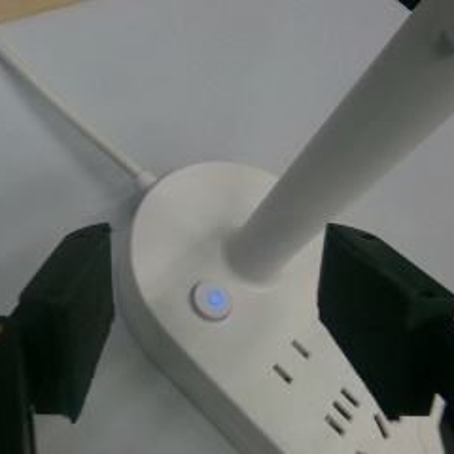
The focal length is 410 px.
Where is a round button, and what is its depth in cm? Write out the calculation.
Position in the image: (210, 297)
Endpoints: (211, 280), (211, 320)
Size in pixels = 320 − 280 = 40 px
True size ≈ 1.5 cm
Distance from the camera = focal length × true size / size in pixels = 410 × 1.5 / 40 = 15.4 cm
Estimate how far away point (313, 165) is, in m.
0.116
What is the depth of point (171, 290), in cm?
15.2
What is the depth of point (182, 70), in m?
0.267
